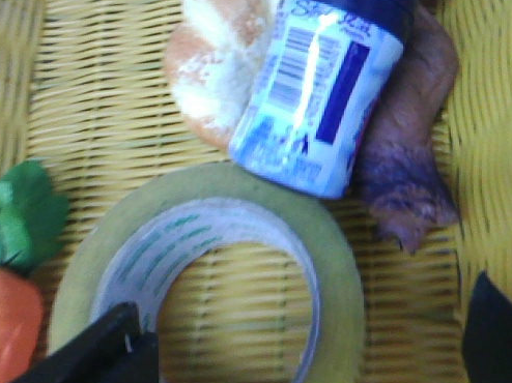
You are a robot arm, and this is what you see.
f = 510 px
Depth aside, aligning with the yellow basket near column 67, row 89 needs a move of 5.0 in left and 1.1 in up.
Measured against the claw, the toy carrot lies left.
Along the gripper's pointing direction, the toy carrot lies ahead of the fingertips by 4.1 in.
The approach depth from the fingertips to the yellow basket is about 7.2 in.
